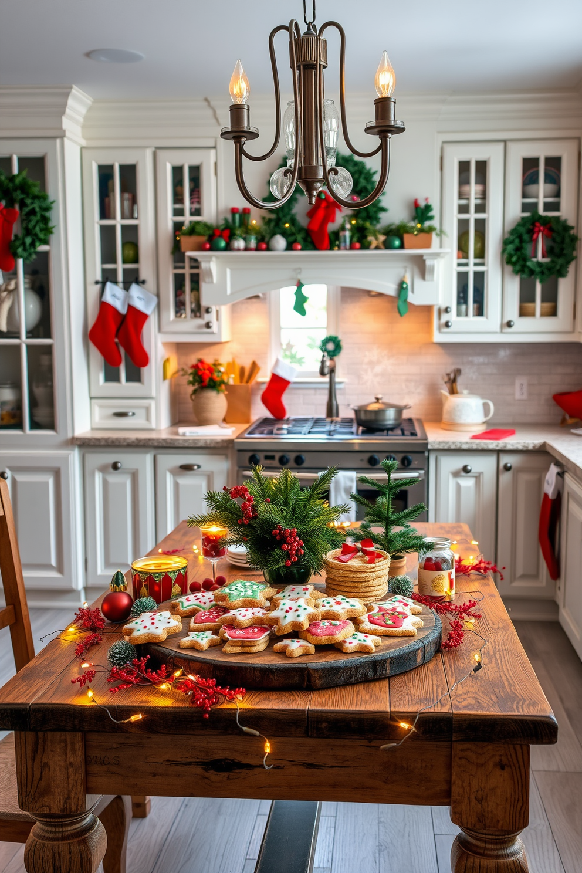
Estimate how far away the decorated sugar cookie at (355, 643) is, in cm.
143.8
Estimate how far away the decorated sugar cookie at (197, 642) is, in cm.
147.5
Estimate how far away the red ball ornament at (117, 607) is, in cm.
171.7
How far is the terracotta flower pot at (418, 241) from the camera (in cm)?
400.0
